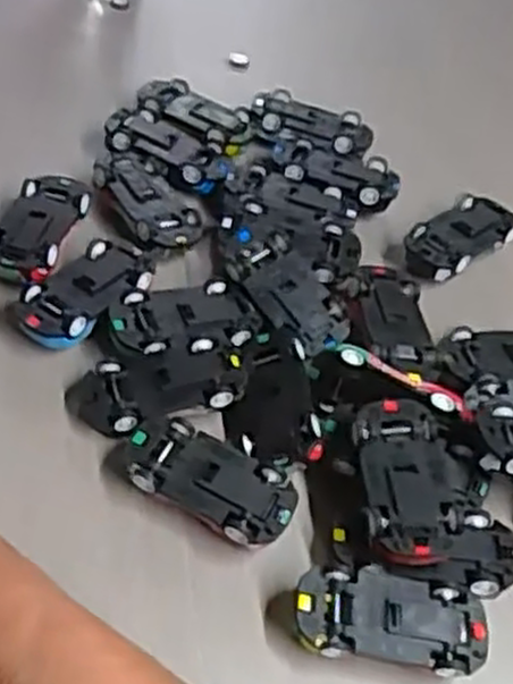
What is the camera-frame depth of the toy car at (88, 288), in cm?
37.5
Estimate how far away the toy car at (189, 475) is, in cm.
33.0
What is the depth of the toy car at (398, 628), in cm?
30.6
